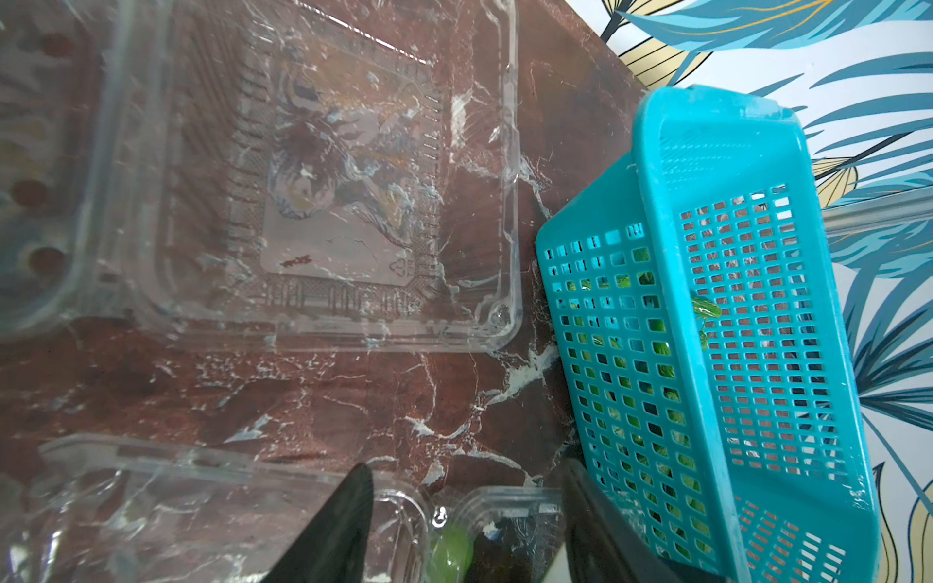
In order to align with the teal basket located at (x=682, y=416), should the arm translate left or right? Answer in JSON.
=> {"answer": "right"}
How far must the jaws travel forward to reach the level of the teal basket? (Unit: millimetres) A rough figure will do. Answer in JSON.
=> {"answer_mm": 50}
